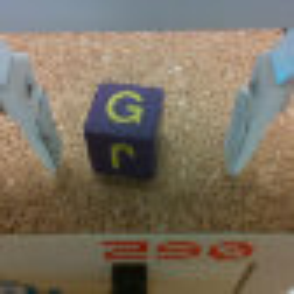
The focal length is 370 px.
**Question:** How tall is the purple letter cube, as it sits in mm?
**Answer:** 36

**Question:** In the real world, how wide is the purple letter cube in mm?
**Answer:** 34

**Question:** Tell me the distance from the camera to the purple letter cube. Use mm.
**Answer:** 178

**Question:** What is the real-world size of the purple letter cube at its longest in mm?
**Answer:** 48

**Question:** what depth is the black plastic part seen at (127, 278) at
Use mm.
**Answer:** 221

